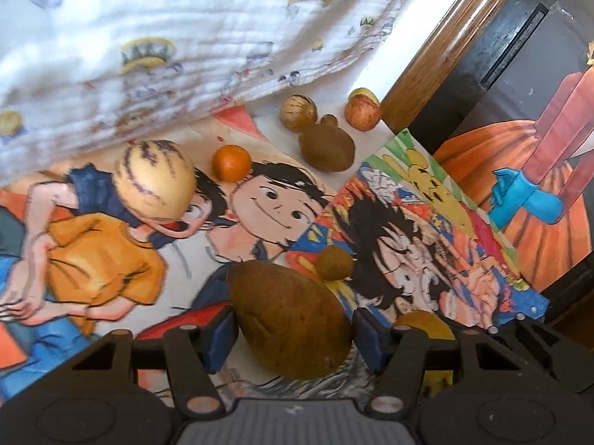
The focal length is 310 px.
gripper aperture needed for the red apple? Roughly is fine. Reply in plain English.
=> I'd estimate 61 mm.
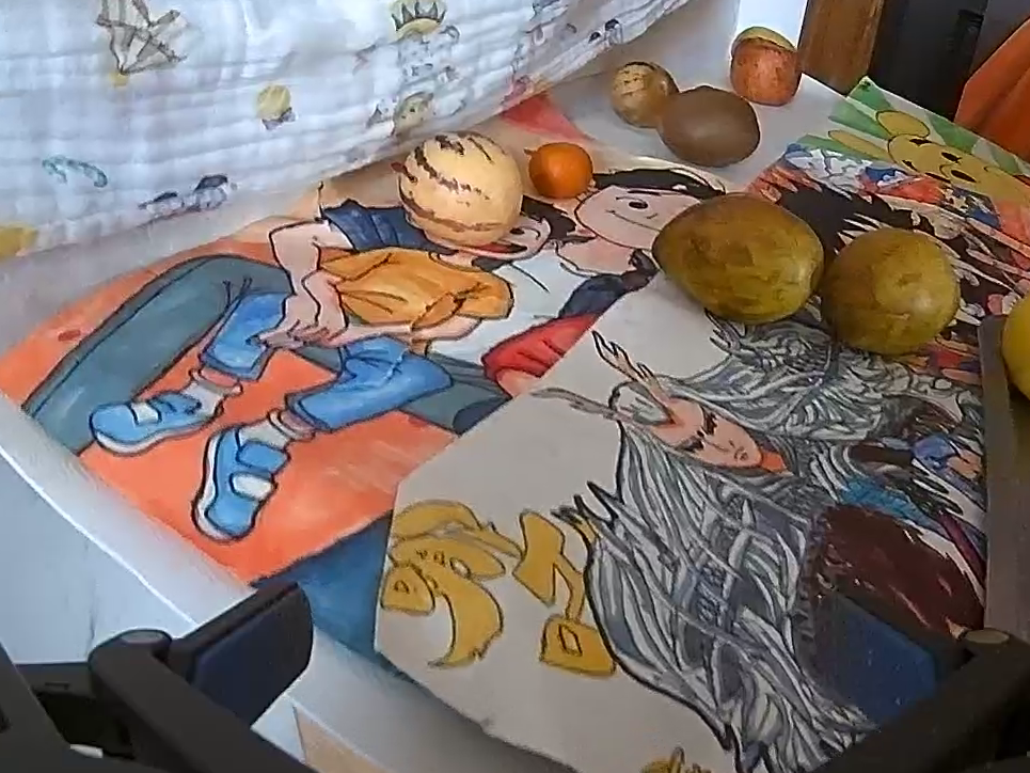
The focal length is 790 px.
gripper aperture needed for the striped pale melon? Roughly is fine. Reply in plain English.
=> I'd estimate 53 mm.
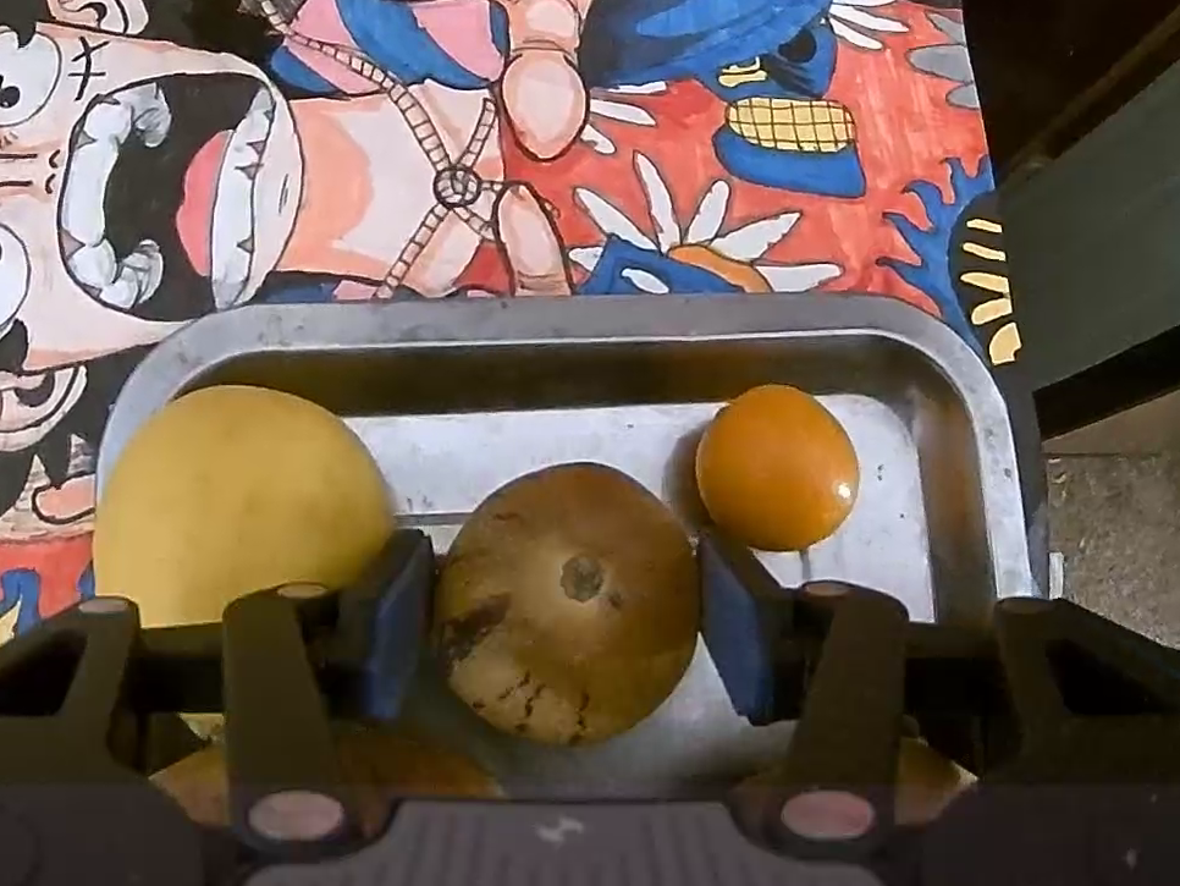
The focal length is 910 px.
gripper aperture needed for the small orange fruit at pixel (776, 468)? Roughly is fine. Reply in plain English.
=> I'd estimate 33 mm.
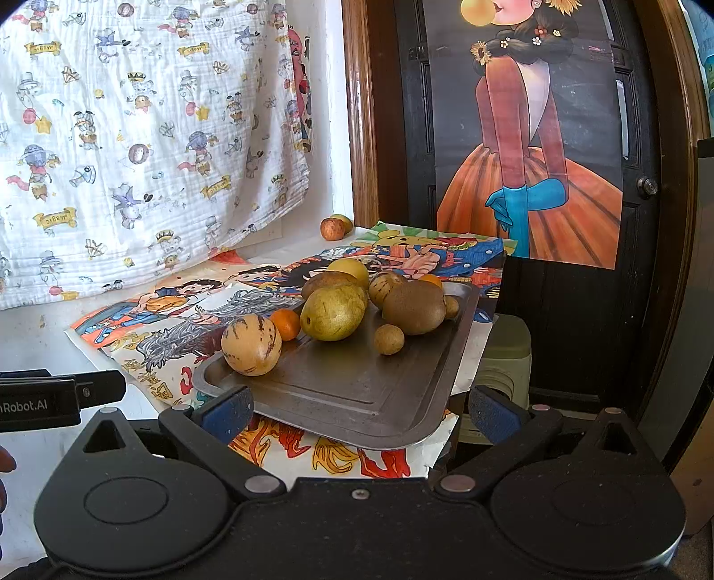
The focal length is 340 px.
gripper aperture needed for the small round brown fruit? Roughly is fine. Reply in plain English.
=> I'd estimate 27 mm.
